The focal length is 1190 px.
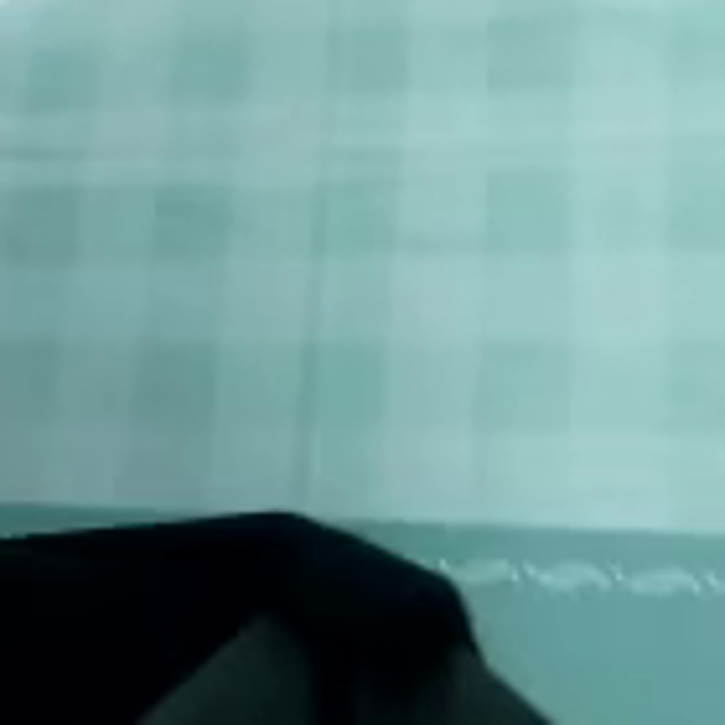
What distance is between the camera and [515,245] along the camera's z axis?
1.723ft

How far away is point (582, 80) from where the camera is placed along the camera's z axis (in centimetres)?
54.2

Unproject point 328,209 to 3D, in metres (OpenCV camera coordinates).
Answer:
(-0.016, -0.071, 0.548)

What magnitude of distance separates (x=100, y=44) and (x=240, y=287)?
15.7 centimetres

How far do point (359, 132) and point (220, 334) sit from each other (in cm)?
11.5

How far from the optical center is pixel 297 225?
54.9 centimetres

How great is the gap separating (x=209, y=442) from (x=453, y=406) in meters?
0.111

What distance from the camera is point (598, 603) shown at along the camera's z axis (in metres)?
0.475

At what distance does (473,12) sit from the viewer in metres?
0.565

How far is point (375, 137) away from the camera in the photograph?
55.3 cm

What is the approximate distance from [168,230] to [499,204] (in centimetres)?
15.7

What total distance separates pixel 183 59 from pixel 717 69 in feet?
0.827

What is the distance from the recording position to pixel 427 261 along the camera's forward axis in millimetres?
532

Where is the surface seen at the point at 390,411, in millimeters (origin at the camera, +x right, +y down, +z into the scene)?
(12, 22, 518)

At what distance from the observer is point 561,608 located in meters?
0.477

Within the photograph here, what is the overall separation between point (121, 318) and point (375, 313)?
12.2cm

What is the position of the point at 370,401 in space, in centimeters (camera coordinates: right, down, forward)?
(0.3, 1.7, 52.1)

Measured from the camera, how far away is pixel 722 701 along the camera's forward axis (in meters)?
0.453
